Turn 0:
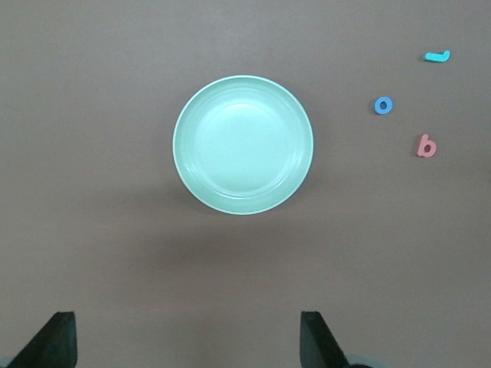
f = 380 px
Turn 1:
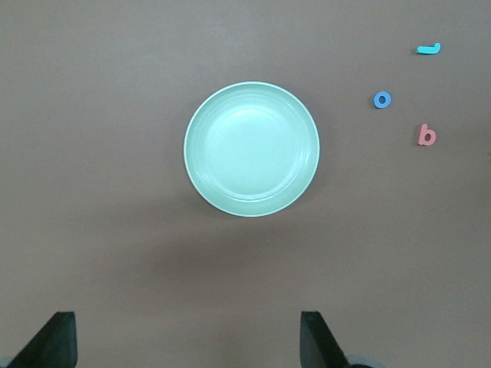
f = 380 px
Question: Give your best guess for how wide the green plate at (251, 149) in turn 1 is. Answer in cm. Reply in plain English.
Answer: The physical width of the green plate at (251, 149) in turn 1 comes out to 19.8 centimeters.

